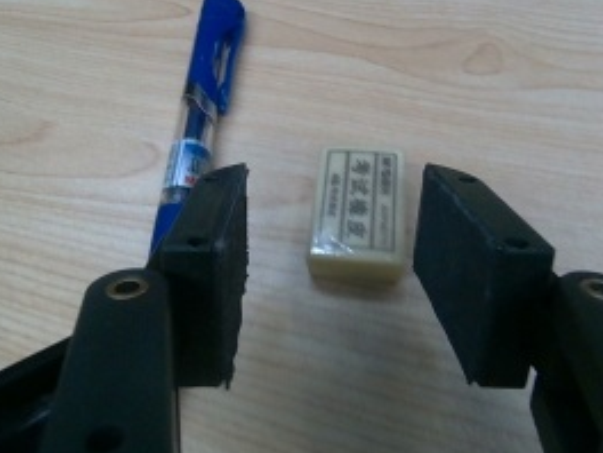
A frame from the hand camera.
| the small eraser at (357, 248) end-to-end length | 3.3 centimeters |
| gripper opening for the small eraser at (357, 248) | 2.2 centimeters |
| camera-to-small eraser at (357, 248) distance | 11.4 centimeters |
